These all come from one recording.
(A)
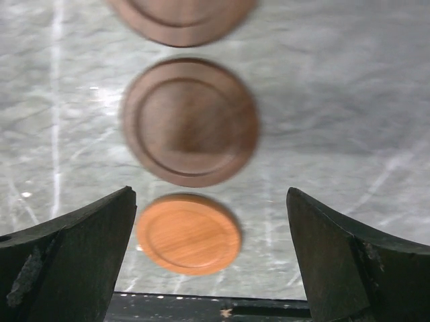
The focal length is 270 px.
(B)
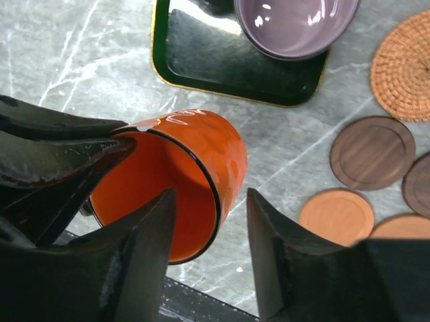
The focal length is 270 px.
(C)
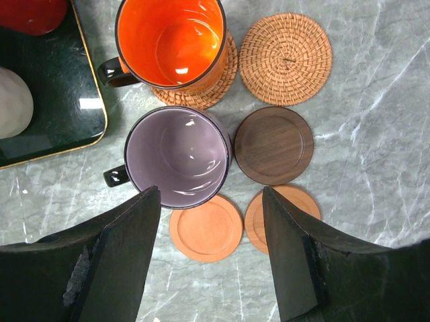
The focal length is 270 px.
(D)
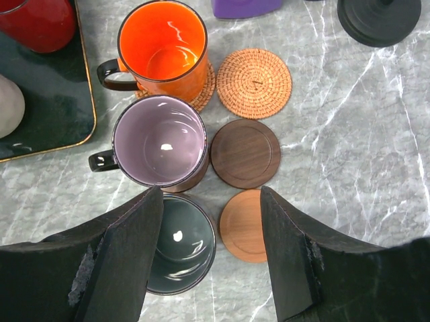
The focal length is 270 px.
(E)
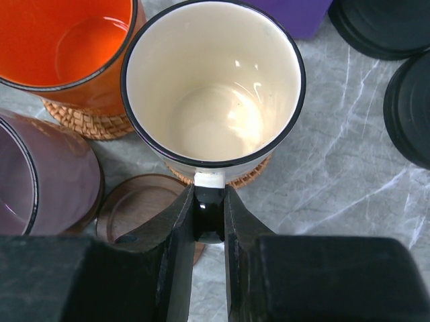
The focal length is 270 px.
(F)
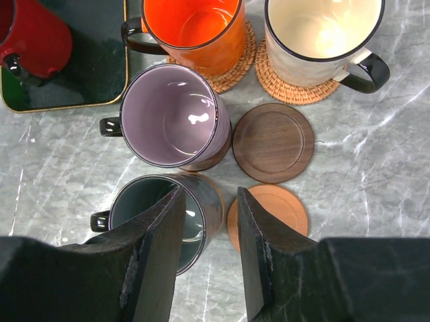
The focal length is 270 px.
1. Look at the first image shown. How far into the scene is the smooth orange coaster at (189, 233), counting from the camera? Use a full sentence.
The range from the camera to the smooth orange coaster at (189, 233) is 22 centimeters.
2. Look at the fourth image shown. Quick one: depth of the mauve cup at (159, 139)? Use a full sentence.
The camera sees the mauve cup at (159, 139) at a depth of 33 centimeters.
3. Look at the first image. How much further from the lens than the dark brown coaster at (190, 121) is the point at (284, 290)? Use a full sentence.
The distance from the camera to the point at (284, 290) exceeds that to the dark brown coaster at (190, 121) by 9 centimeters.
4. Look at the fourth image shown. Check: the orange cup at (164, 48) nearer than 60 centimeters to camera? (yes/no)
yes
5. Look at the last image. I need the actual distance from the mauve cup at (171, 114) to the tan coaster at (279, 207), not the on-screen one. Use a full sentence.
The mauve cup at (171, 114) and the tan coaster at (279, 207) are 16 centimeters apart.
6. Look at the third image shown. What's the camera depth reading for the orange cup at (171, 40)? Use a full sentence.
The depth at the orange cup at (171, 40) is 28 centimeters.
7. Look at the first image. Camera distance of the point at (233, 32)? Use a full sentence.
Relative to the camera, the point at (233, 32) sits at a depth of 14 centimeters.
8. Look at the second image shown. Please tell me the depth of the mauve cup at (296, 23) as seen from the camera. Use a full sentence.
The distance from the camera to the mauve cup at (296, 23) comes out to 26 centimeters.
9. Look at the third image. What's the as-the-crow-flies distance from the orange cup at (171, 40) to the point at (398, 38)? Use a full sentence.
The direct distance between the orange cup at (171, 40) and the point at (398, 38) works out to 24 centimeters.
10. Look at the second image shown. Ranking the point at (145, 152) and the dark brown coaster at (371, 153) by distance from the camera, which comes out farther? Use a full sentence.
Between the point at (145, 152) and the dark brown coaster at (371, 153), the more distant from the lens is the dark brown coaster at (371, 153).
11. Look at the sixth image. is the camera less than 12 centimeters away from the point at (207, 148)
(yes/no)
no
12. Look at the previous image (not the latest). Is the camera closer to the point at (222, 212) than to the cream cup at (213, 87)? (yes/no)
yes
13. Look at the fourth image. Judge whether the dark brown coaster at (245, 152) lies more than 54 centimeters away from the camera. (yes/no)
no
